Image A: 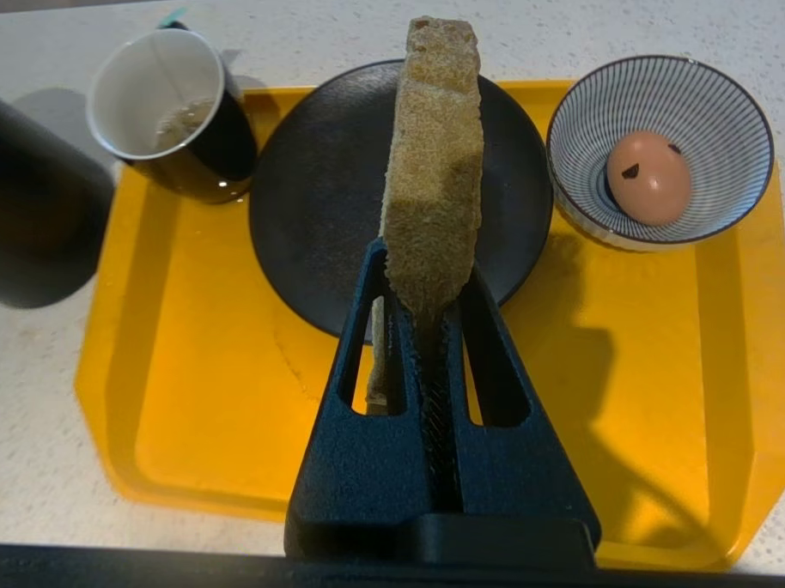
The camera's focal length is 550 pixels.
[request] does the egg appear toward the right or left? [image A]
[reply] Right
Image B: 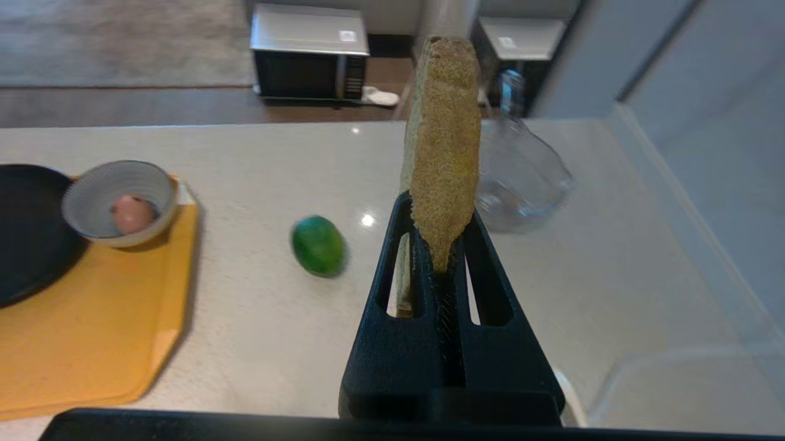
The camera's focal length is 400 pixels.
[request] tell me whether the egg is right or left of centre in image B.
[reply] Left
